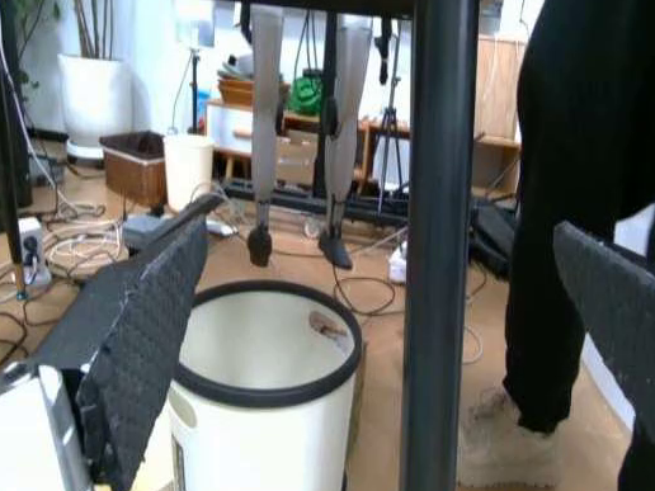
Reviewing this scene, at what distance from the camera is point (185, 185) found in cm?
206.1

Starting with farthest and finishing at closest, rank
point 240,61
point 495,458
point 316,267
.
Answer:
point 240,61
point 316,267
point 495,458

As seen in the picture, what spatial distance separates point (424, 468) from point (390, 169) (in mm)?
2090

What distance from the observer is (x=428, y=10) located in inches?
10.71

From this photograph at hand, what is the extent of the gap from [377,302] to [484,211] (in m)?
0.74

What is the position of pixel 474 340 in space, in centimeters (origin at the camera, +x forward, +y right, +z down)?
(141.2, 50.6, 24.3)

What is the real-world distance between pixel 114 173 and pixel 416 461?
2.30 meters

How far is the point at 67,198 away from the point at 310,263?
51.65 inches

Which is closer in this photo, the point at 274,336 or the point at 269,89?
the point at 274,336

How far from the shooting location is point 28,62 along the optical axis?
292.6 centimetres

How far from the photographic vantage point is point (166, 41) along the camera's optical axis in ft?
8.79

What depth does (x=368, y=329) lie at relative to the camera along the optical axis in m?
1.42

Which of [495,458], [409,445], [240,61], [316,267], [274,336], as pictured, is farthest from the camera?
[240,61]

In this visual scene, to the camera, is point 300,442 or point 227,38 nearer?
point 300,442

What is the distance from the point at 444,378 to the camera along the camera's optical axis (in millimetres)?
325

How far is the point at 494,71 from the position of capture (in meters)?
2.06

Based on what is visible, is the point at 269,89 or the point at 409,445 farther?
the point at 269,89

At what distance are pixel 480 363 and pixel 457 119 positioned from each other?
1.15m

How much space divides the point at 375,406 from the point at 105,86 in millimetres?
2220

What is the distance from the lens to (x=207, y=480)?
1.369 feet

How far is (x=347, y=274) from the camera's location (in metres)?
1.76

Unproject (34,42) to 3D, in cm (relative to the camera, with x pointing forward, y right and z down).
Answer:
(288.2, -204.9, -106.9)

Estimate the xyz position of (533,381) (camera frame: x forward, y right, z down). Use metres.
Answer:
(0.861, 0.435, 0.214)
